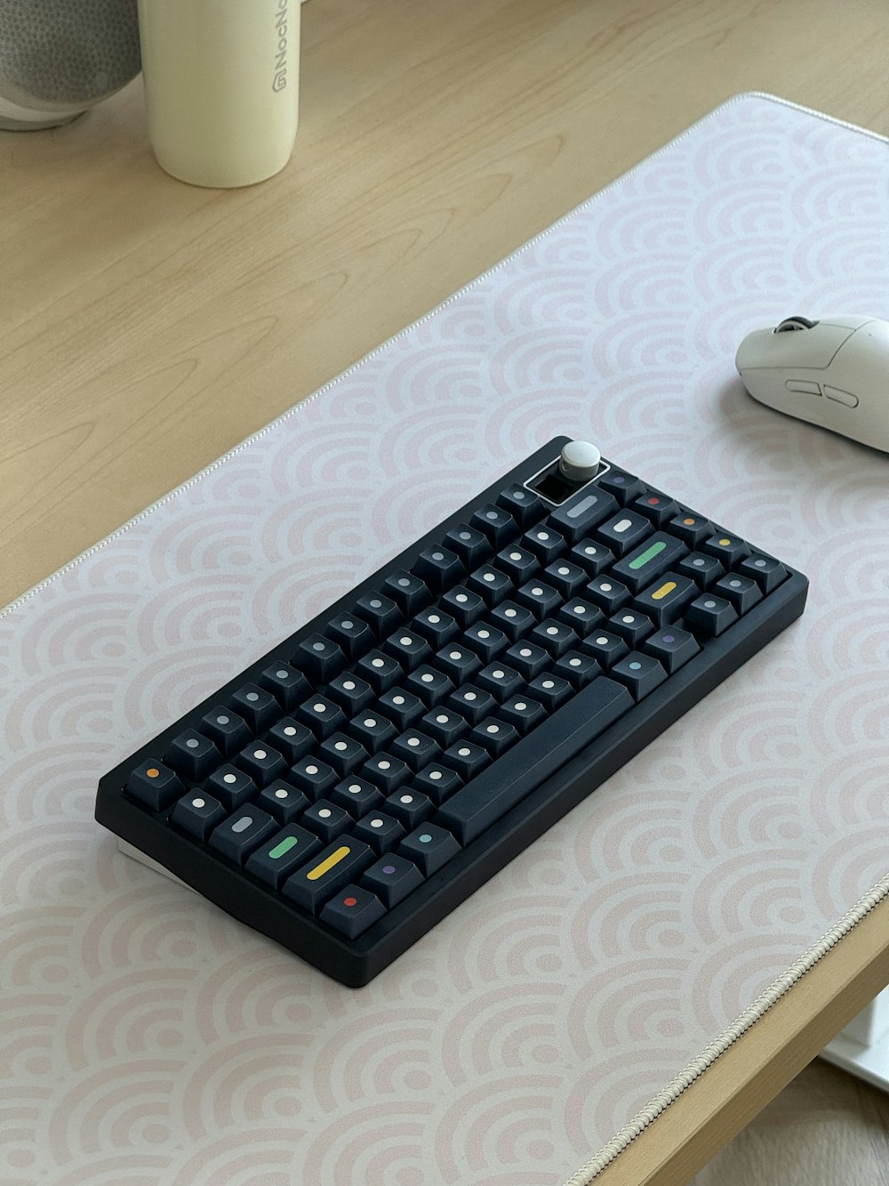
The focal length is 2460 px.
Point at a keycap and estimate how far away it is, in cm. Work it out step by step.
Location: (533, 759)
Opposite edges: (446, 828), (624, 688)
Apparent size = √((624 − 446)² + (828 − 688)²) = 226 px
Real size ≈ 9.5 cm
Distance = focal length × real size ÷ apparent size = 2460 × 9.5 ÷ 226 = 103.4 cm
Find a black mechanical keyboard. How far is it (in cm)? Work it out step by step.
Location: (452, 711)
Opposite edges: (180, 876), (731, 533)
Apparent size = √((731 − 180)² + (876 − 533)²) = 649 px
Real size ≈ 27.9 cm
Distance = focal length × real size ÷ apparent size = 2460 × 27.9 ÷ 649 = 105.8 cm
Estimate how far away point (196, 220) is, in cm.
138.1
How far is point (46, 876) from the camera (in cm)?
102.4
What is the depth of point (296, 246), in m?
1.365
